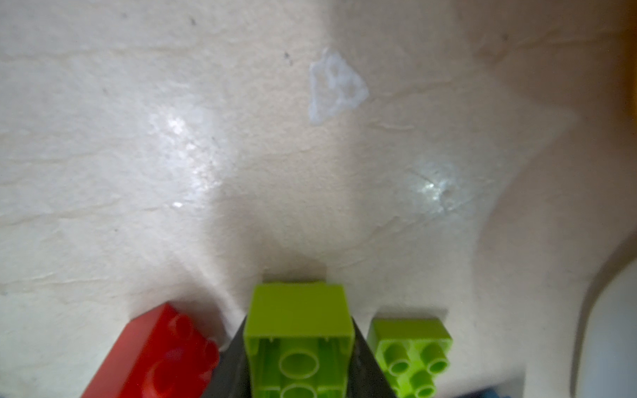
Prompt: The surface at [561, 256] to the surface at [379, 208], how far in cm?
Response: 8

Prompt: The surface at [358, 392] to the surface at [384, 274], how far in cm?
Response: 4

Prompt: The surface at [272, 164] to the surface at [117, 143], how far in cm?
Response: 4

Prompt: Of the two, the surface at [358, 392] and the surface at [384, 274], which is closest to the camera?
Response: surface at [358, 392]

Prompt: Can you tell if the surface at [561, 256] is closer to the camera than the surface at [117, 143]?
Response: no

